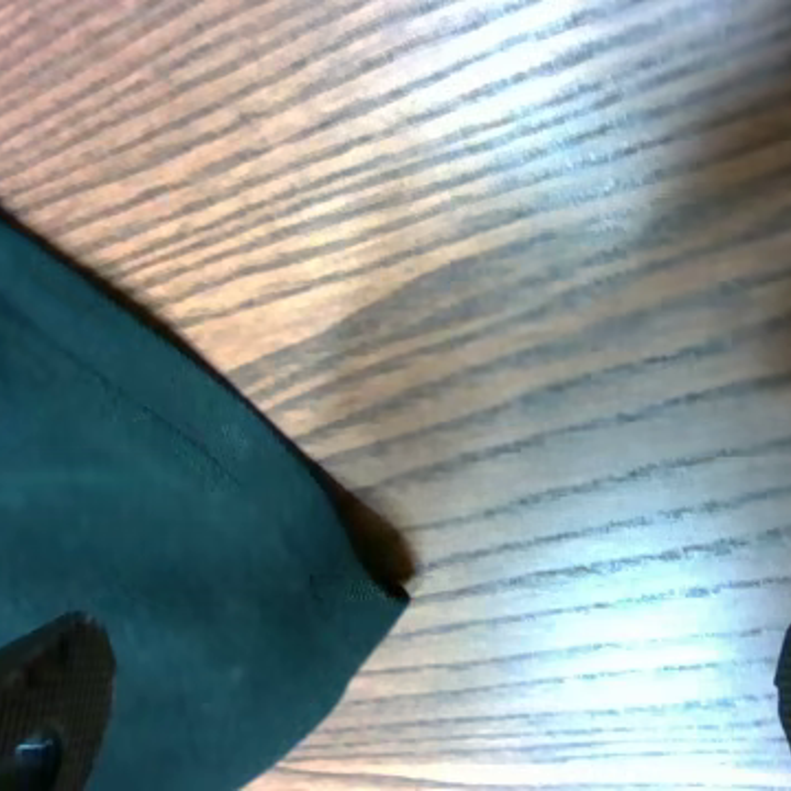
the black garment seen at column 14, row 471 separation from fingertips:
5.4 inches
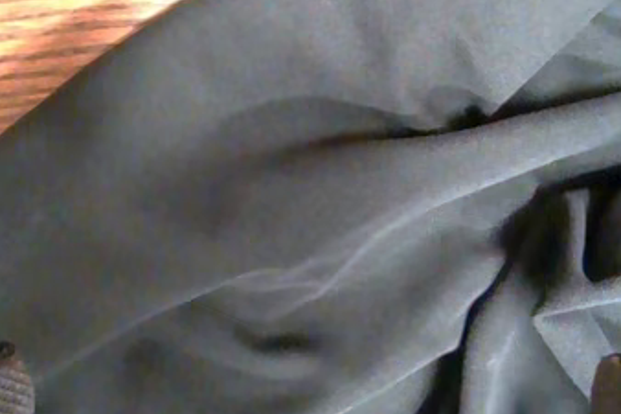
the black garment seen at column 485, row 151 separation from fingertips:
4.3 inches
